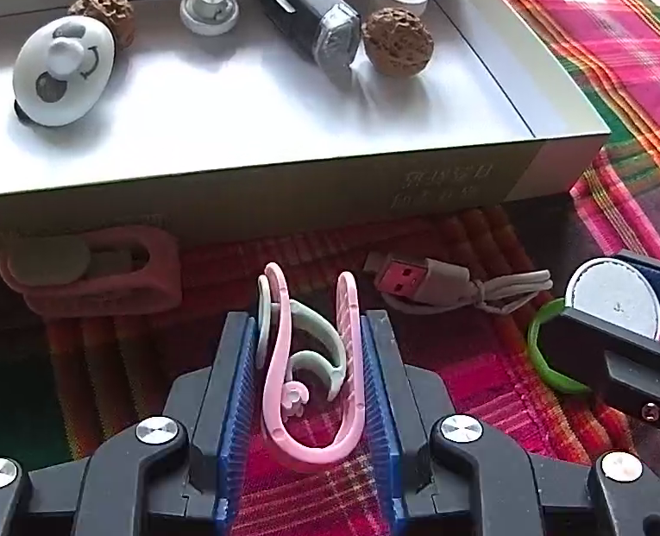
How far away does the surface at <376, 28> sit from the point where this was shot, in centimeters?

It's roughly 20.1 cm from the lens.

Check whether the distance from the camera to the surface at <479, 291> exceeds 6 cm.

yes

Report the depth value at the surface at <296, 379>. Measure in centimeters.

The surface at <296, 379> sits about 11.6 cm away.

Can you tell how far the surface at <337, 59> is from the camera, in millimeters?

Approximately 208 mm.

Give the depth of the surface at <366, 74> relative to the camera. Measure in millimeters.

It's roughly 217 mm from the lens.

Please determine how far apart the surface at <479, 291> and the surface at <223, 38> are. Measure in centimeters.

approx 15.0 cm

